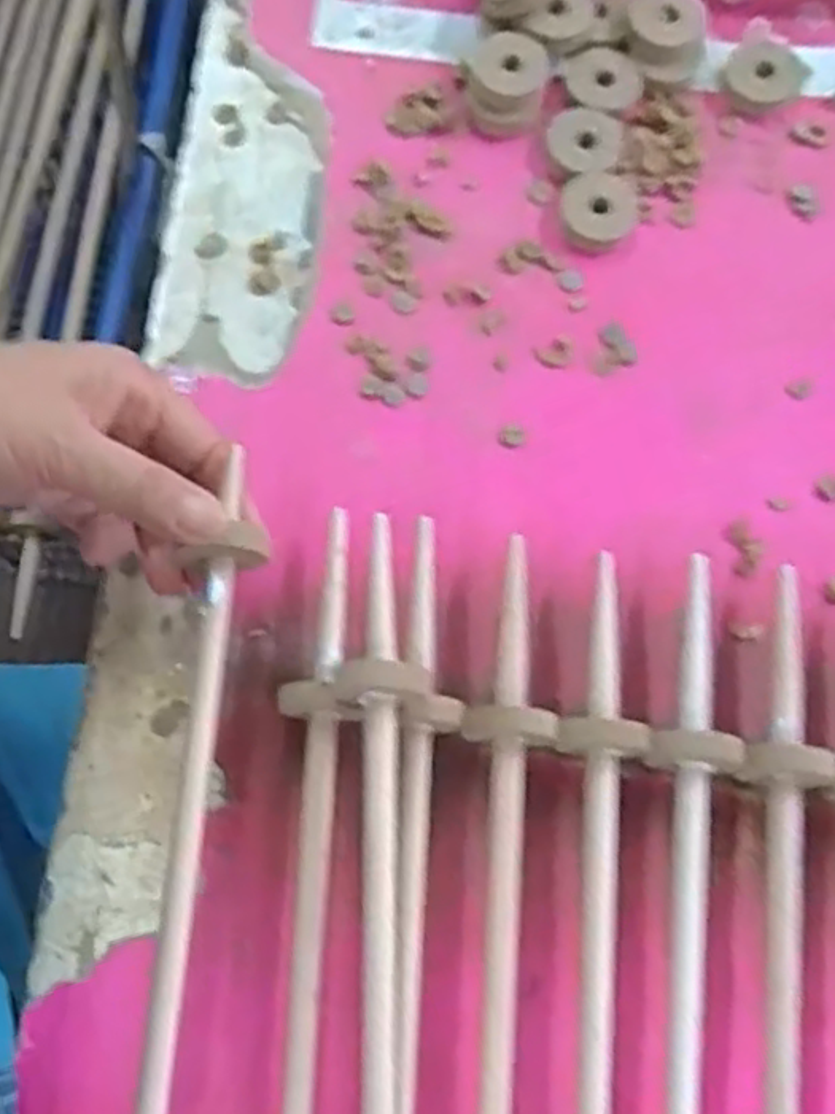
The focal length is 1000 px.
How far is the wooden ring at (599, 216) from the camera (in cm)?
45.3
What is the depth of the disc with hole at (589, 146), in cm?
46.1
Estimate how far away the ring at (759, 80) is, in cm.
46.9
